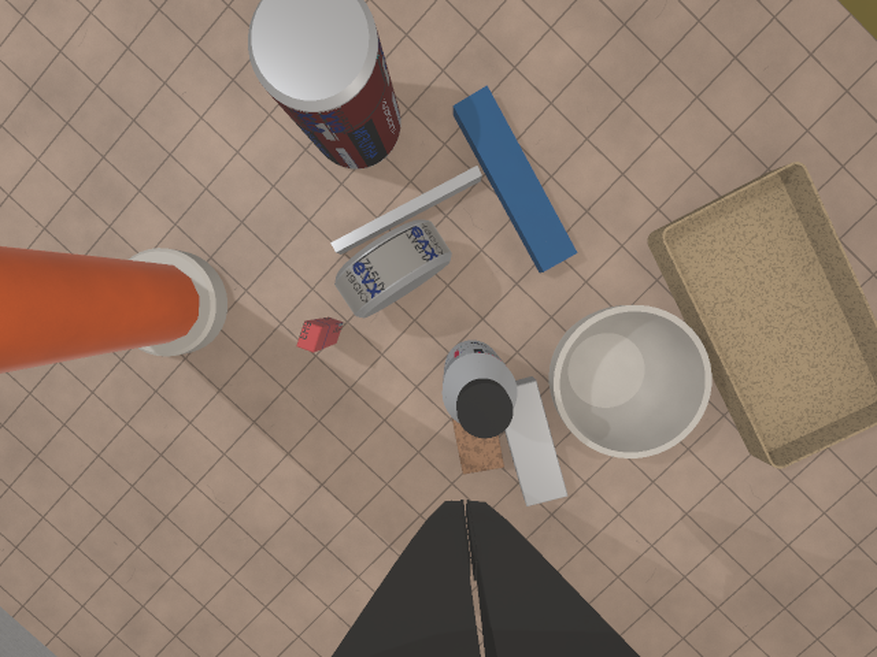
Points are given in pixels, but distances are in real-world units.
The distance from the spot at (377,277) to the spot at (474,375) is 3.5 inches.
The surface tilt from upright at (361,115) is 0 degrees.
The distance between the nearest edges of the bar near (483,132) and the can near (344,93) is 1.7 inches.
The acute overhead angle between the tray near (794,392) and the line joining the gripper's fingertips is 61 degrees.
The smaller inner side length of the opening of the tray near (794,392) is 4.4 inches.
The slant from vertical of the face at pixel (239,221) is 90 degrees.
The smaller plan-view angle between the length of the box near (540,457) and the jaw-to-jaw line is 73 degrees.
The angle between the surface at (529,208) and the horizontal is 0 degrees.
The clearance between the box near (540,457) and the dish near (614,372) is 0.4 inches.
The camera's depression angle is 85 degrees.
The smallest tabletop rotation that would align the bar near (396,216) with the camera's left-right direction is 27 degrees.
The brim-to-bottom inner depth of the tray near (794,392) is 0.8 inches.
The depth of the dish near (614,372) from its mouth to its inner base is 1.9 inches.
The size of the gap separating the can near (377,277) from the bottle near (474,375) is 2.3 inches.
